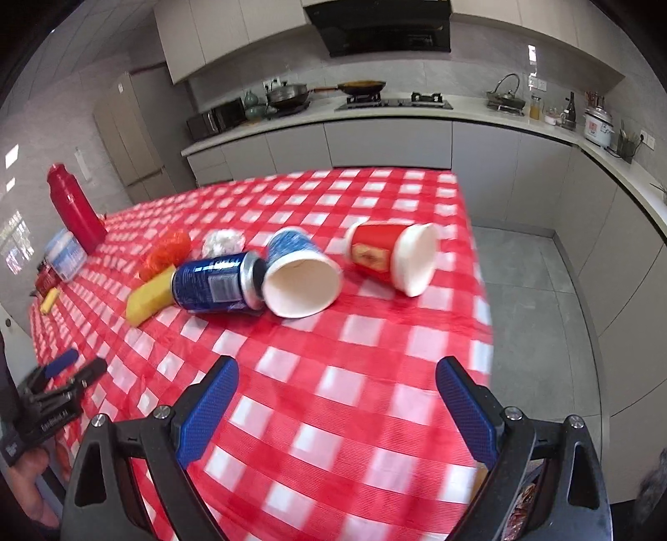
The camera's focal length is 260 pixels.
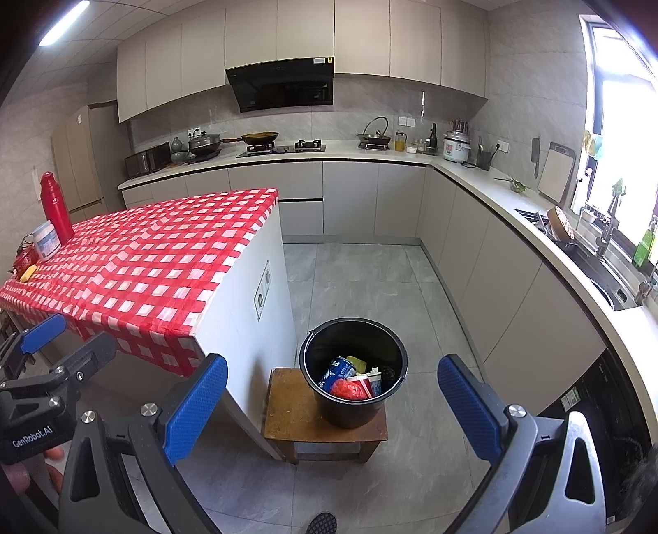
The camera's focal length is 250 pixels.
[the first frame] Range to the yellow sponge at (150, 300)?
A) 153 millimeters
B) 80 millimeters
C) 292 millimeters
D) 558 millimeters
C
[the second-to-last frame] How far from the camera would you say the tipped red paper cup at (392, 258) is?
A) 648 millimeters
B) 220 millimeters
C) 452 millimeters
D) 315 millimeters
B
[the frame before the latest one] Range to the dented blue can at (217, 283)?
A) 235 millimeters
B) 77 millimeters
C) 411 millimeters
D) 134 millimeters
A
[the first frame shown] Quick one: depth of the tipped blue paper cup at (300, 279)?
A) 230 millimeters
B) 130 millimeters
A
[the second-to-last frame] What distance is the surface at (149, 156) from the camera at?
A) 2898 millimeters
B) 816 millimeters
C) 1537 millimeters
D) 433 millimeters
C
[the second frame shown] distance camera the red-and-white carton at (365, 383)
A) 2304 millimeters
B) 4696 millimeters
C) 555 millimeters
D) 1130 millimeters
C
